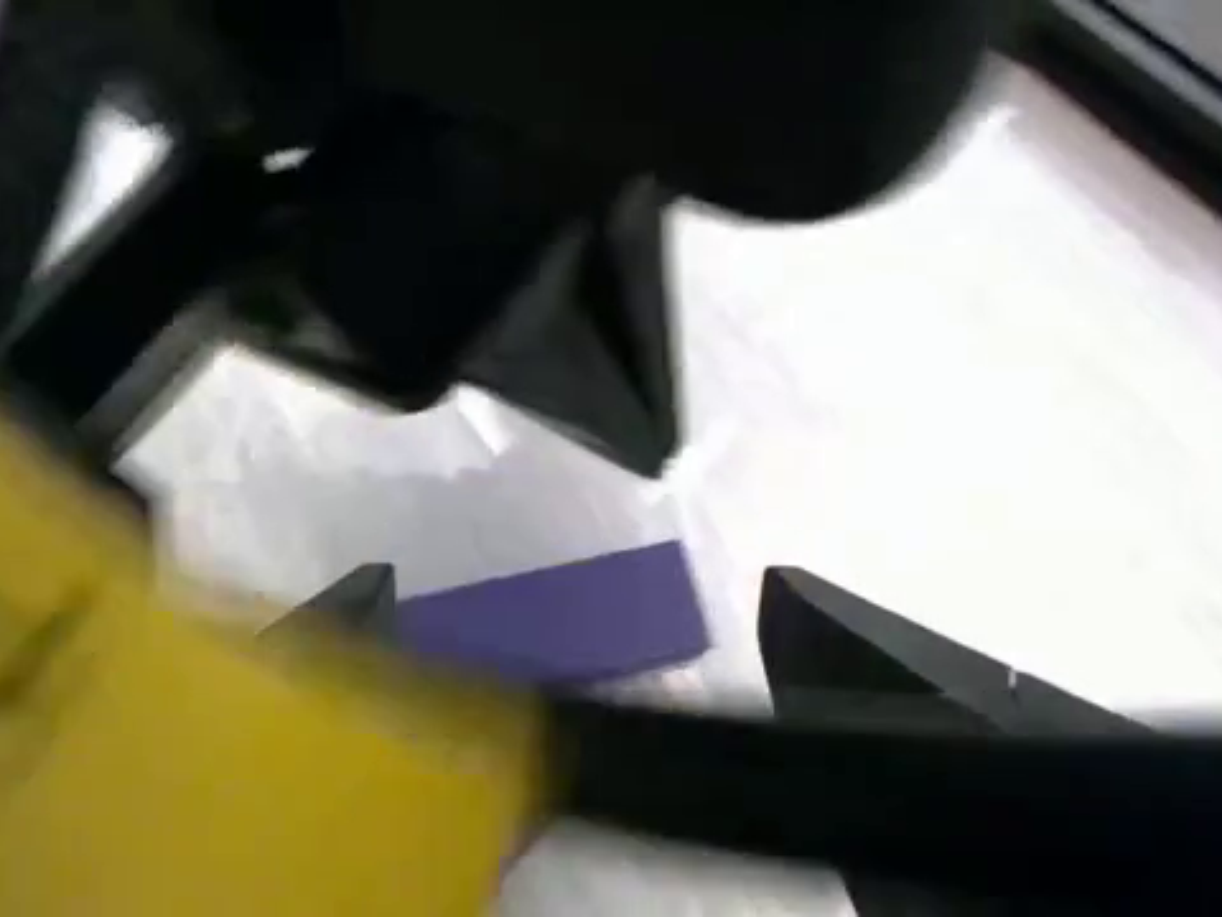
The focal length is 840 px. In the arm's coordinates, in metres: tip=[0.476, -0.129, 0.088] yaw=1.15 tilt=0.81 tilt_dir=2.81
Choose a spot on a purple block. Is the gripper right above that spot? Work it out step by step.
Purple block: pixel (556, 612)
Spot straight below the gripper: (581, 710)
Offset right in the picture ≈ -0.004 m
Offset up in the picture ≈ 0.021 m
Picture right, in the arm's axes = (cos(yaw), sin(yaw)) = (cos(1.15), sin(1.15)) = (0.408, 0.913)
Picture up, in the arm's axes = (-sin(yaw), cos(yaw)) = (-0.913, 0.408)
Move = offset right × picture right + offset up × picture up = -0.004 × (0.408, 0.913) + 0.021 × (-0.913, 0.408) = (-0.021, 0.005) m
New position = tip + move = (0.476, -0.129) + (-0.021, 0.005) = (0.455, -0.124) m
Length of the move = √((-0.021)² + 0.005²) = 0.022 m
Lined up (within 0.02 m)? 0.022 ≥ 0.02, so no
